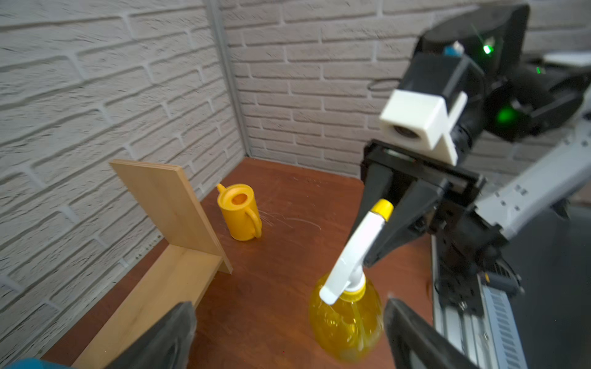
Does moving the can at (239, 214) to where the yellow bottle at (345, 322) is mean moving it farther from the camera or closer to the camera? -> closer
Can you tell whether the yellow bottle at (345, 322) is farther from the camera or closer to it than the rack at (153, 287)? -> closer
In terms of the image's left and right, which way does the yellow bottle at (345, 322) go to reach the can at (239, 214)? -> left
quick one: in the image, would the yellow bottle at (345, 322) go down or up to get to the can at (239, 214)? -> up
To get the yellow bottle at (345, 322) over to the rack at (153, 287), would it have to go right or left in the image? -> left
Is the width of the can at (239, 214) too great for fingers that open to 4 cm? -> yes
